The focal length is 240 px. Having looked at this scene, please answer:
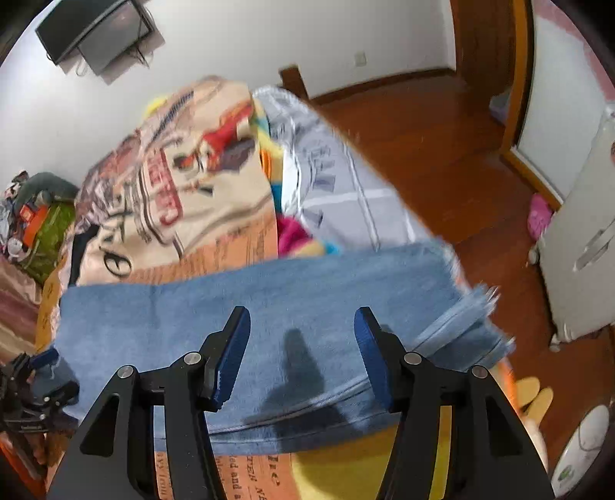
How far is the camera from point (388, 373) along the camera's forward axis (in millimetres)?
68

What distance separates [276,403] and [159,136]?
626mm

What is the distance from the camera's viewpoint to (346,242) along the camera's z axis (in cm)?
25.3

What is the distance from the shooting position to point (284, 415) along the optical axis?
12.7 cm

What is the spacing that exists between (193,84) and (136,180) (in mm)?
344

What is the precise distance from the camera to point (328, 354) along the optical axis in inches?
5.84

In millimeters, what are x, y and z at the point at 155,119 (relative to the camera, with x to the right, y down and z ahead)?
(-415, -390, 501)

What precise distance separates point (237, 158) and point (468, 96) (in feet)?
5.556

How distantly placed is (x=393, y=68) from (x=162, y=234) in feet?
6.027

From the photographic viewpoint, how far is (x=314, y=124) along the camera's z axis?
1.151 ft

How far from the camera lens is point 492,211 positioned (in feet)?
2.192

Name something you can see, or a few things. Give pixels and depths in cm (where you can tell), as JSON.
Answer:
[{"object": "screen", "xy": [96, 35]}, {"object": "white cabinet", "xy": [584, 238]}, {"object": "pants", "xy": [270, 300], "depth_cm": 18.0}]

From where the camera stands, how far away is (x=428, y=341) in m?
0.135

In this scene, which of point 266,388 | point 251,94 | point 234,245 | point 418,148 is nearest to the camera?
point 266,388

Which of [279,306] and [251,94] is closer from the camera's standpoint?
[279,306]

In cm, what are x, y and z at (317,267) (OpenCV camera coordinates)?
(1.3, 0.9, 18.8)

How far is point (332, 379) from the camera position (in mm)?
137

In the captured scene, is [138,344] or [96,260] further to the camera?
[96,260]
